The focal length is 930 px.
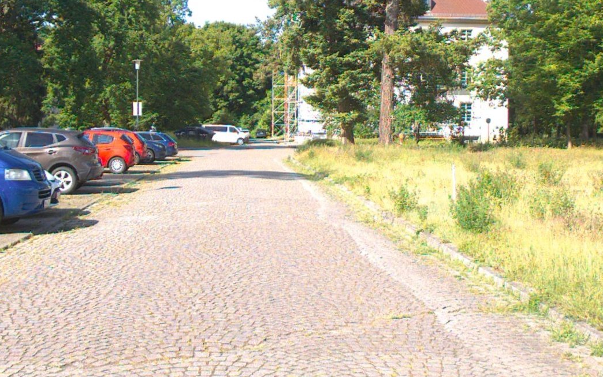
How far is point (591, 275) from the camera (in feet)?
29.1

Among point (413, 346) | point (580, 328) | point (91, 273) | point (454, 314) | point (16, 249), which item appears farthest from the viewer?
point (16, 249)

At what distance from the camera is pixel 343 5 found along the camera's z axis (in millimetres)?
56474

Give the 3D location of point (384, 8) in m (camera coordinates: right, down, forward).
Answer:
(5.14, -10.55, 56.93)

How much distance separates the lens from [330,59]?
180 ft

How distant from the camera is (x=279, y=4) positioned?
187ft

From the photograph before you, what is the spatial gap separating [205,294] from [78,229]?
730 cm

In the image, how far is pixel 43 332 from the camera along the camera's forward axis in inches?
286

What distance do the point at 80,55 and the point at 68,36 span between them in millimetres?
1522

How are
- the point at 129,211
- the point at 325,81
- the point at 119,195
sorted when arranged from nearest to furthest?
1. the point at 129,211
2. the point at 119,195
3. the point at 325,81

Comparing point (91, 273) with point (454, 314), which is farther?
point (91, 273)

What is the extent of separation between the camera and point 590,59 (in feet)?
198

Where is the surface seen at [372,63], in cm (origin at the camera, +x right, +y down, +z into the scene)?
(428, -722, 5616)

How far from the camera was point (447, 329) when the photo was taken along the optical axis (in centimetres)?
750

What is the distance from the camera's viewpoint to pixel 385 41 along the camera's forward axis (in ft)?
165

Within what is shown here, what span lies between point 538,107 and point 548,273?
59.8m

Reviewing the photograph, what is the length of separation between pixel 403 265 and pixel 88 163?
14.2 meters

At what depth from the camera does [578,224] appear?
12.5 meters

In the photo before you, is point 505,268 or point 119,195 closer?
point 505,268

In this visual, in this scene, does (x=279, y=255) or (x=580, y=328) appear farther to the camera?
(x=279, y=255)

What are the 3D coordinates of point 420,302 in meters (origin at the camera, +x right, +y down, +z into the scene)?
(1.08, 0.98, 8.54)

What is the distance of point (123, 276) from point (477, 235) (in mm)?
4932

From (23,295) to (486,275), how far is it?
4.96m
